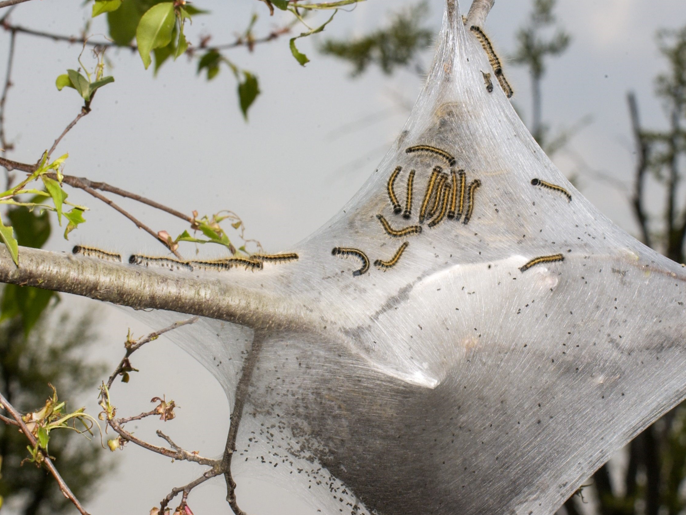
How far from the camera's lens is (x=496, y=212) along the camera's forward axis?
2573 millimetres

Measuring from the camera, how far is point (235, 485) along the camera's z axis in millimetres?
2165

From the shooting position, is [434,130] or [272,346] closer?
[272,346]

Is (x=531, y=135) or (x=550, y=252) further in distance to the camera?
(x=531, y=135)

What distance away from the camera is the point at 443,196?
2554mm

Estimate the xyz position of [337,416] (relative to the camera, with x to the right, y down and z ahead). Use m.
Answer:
(-0.02, 0.61, 2.27)

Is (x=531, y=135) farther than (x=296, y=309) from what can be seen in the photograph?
Yes

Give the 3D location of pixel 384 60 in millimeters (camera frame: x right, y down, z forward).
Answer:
(591, -2791, 8362)

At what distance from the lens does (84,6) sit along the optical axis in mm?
2359

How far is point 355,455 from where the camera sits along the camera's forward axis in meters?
2.34

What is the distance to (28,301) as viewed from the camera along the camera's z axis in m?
2.27

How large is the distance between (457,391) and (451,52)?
5.11 ft

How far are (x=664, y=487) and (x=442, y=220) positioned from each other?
7.57m

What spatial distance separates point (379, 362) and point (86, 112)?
132 cm

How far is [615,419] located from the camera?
94.1 inches

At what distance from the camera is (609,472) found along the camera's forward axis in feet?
25.4

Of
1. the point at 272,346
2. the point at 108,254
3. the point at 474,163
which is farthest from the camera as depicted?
the point at 474,163

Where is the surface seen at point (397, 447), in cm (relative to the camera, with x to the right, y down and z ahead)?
(21, 74, 229)

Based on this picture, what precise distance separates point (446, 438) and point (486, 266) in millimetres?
688

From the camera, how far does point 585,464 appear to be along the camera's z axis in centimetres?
238

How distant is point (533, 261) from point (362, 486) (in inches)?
45.2

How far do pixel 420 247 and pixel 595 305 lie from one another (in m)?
0.76

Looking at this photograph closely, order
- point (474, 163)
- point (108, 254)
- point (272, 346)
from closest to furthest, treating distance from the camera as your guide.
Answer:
point (108, 254) → point (272, 346) → point (474, 163)
